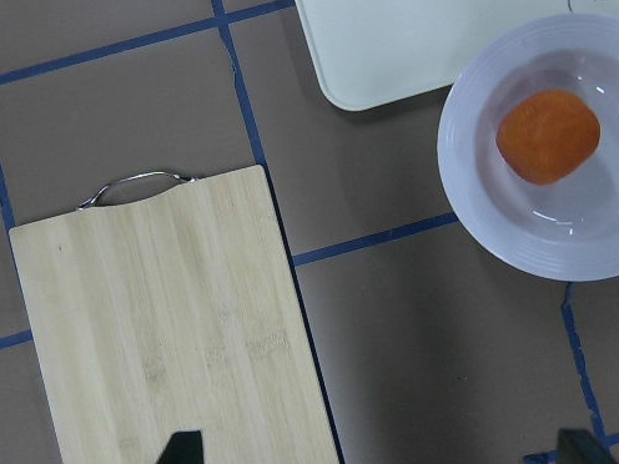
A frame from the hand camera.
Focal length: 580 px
the surface at <391, 21> distance from viewpoint	544 millimetres.
camera-to-surface at <434, 134> distance	540 millimetres.
depth reading for the surface at <358, 13>	545 millimetres.
the surface at <33, 238> observed depth	544 millimetres.
the surface at <256, 43> z-depth	550 millimetres.
